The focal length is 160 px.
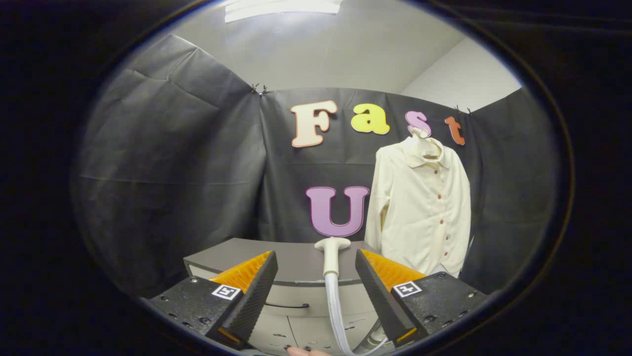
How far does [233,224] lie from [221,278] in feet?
1.885

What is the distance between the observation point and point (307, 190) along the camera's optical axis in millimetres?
821

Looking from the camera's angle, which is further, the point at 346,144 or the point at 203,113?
the point at 346,144

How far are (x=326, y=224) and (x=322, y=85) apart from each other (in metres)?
2.380

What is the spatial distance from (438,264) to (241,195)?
0.841m

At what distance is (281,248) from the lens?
476 mm

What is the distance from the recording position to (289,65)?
157.0cm

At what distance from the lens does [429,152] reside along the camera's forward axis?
0.488 metres

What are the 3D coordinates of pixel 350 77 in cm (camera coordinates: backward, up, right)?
(-190.8, 184.4, 47.4)

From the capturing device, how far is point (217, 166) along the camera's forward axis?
1.874 ft

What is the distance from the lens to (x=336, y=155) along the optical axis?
2.691 ft

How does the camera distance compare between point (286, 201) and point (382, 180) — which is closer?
point (382, 180)

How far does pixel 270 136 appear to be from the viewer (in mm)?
837

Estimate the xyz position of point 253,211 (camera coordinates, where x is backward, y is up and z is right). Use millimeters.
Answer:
(-683, -140, -301)

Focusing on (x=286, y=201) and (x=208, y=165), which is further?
(x=286, y=201)

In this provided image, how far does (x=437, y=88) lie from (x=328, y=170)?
2.081 m

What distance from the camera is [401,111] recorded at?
887 mm
